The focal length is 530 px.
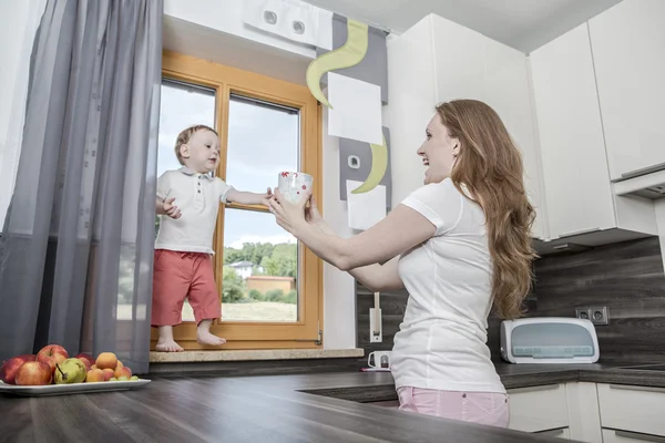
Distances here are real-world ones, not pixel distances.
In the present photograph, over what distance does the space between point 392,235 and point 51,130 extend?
1152 mm

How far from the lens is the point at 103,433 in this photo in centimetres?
64

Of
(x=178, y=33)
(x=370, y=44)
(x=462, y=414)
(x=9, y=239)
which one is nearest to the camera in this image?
(x=462, y=414)

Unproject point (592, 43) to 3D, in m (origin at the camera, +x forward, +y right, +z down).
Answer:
(2.38, 1.15, -0.79)

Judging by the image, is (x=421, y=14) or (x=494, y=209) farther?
(x=421, y=14)

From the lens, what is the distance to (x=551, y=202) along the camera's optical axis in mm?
2477

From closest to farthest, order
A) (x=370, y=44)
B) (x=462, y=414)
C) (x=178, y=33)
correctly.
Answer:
1. (x=462, y=414)
2. (x=178, y=33)
3. (x=370, y=44)

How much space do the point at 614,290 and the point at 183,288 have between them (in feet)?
6.49

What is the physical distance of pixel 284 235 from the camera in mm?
2342

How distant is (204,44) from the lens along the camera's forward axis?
2.18 metres

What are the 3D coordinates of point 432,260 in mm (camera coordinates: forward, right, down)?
(1142, 214, 84)

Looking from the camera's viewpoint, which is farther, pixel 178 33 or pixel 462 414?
pixel 178 33

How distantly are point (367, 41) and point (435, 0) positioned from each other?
375 mm

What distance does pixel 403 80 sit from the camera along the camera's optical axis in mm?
2457

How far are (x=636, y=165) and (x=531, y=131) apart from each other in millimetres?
533

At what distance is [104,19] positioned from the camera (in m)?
1.82

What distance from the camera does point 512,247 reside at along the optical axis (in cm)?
117

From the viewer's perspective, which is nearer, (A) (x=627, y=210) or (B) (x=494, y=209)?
(B) (x=494, y=209)

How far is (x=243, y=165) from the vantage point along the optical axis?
2314 millimetres

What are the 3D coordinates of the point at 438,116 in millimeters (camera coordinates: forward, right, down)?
(1348, 267, -264)

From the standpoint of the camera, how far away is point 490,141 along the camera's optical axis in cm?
124

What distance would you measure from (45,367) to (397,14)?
7.10ft

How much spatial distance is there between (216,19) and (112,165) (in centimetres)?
77
